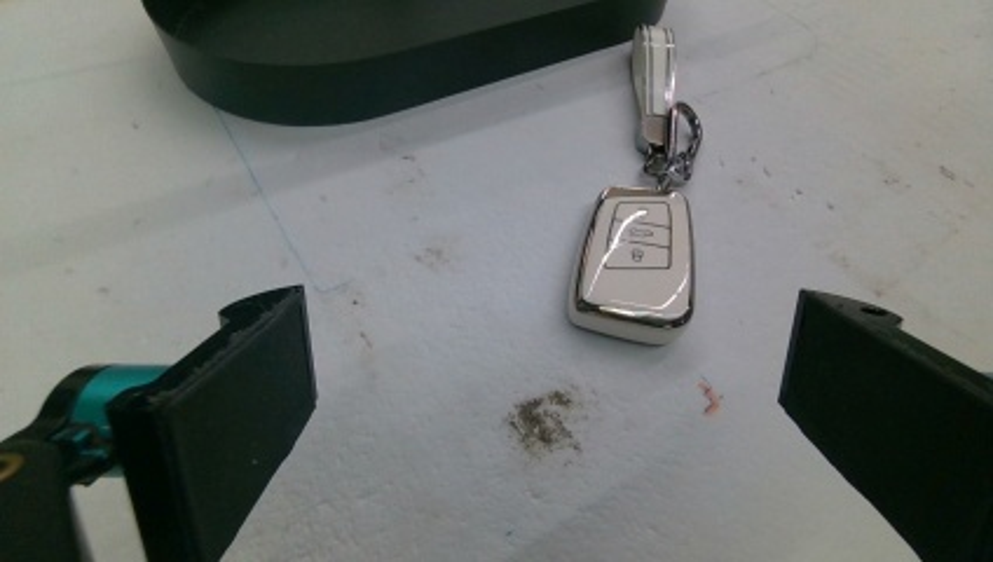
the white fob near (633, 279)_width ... 40 mm
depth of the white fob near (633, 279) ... 174 mm
